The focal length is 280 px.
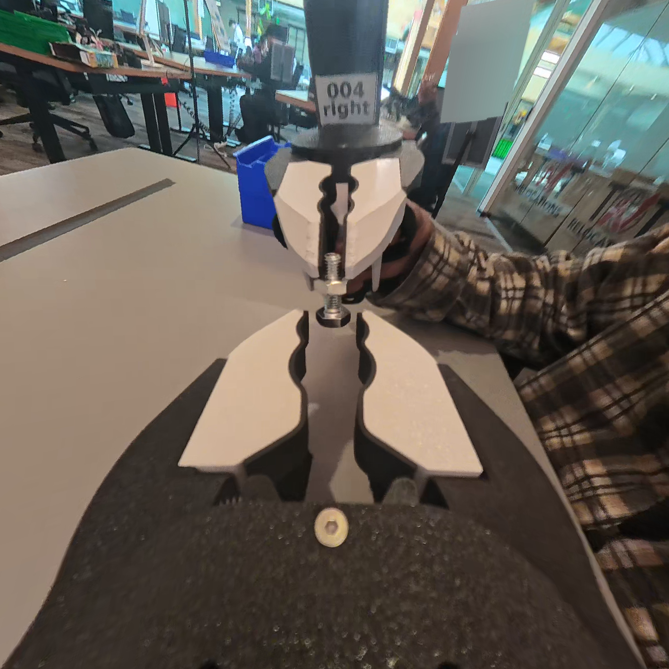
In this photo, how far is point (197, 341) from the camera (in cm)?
27.5

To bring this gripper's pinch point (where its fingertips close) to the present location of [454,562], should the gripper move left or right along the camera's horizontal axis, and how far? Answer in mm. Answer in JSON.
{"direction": "right", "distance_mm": 20}

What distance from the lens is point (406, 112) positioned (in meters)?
1.81

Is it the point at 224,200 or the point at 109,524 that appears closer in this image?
the point at 109,524

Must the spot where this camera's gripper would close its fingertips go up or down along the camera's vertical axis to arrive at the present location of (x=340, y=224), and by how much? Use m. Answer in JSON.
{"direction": "up", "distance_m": 0.068}

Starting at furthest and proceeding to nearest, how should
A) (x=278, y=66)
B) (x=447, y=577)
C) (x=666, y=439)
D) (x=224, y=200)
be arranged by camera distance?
(x=278, y=66), (x=224, y=200), (x=666, y=439), (x=447, y=577)

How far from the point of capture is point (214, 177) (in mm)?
620

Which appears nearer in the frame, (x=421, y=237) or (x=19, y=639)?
(x=19, y=639)

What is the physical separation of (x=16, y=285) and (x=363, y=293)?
1.114ft

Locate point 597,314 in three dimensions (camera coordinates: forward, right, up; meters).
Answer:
(0.326, 0.305, 0.024)

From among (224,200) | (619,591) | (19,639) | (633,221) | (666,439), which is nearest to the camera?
(19,639)

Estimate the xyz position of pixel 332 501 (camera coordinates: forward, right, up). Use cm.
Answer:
(19.6, -0.2, -11.7)

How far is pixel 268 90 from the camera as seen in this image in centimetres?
341.0

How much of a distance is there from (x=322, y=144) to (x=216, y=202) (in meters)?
0.43

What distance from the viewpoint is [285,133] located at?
4.53m

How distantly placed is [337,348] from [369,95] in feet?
0.70

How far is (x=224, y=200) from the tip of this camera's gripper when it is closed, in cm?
51.3

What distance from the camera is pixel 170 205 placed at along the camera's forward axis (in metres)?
0.48

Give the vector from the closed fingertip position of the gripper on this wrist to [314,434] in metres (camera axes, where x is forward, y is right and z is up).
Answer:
(0.086, -0.016, -0.092)

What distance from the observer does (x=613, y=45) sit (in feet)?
8.15

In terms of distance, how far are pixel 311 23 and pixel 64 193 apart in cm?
48.5

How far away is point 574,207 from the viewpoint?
2.56m

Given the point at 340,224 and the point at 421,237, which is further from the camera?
the point at 421,237

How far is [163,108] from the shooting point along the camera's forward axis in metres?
2.62

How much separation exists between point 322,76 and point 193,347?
0.766 feet

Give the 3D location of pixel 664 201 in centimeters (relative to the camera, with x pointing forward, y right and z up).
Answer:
(186.4, 219.2, 88.5)

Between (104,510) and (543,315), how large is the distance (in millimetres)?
433
